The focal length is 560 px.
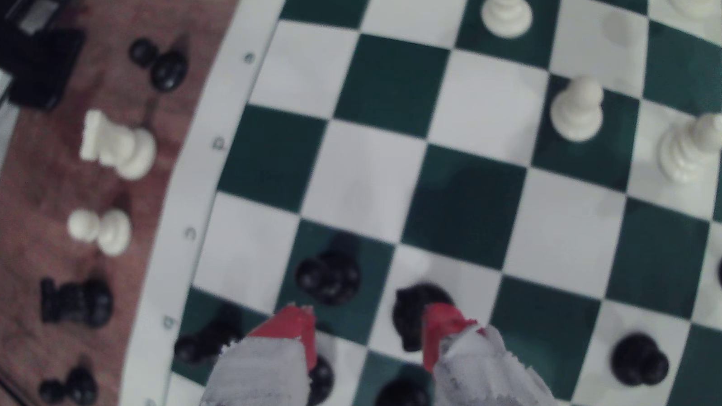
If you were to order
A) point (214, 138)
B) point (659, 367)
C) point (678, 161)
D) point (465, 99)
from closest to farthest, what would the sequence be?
point (659, 367)
point (678, 161)
point (465, 99)
point (214, 138)

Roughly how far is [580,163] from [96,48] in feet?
0.773

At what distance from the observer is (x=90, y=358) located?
217 millimetres

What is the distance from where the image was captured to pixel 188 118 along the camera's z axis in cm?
22.6

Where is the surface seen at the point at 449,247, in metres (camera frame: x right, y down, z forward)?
(0.030, 0.015, 0.189)

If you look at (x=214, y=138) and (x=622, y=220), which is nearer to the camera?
(x=622, y=220)

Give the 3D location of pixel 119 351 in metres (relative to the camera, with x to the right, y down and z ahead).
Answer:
(-0.105, 0.064, 0.214)

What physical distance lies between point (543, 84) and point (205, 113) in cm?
13.5

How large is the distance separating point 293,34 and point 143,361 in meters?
0.150

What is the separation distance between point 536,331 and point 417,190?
65 mm

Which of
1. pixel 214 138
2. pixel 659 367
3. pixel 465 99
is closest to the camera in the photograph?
pixel 659 367

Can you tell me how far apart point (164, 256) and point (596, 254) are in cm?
16.5

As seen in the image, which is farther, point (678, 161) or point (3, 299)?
point (3, 299)

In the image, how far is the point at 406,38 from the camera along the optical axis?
0.682ft

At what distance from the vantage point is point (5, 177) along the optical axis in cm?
25.3

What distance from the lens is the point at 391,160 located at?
20.0cm

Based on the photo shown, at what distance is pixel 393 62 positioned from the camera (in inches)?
8.15

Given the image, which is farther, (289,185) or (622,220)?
(289,185)

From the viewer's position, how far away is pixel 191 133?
0.729 feet

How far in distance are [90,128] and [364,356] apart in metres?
0.136

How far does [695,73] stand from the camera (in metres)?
0.177

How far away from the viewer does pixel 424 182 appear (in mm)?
195

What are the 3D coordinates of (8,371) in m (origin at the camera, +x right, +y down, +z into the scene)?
(-0.194, 0.092, 0.230)
